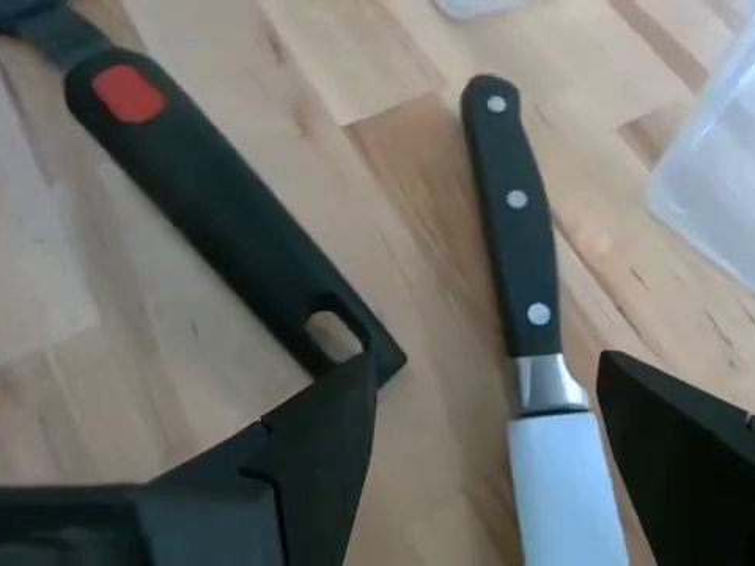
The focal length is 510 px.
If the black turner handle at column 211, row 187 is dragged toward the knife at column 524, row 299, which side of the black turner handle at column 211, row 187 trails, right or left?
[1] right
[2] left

2

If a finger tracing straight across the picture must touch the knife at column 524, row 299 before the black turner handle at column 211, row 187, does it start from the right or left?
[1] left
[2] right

2

